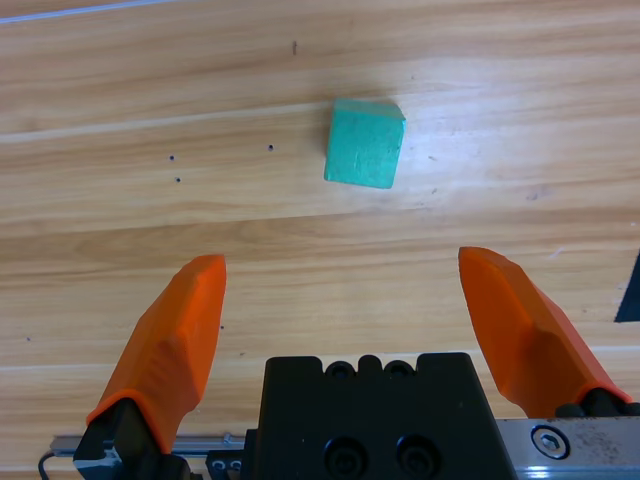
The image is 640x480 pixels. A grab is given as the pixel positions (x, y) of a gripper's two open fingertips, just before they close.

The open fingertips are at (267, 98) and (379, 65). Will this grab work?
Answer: No

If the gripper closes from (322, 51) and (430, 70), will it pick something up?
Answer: No

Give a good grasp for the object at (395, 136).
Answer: [[312, 129], [411, 145]]

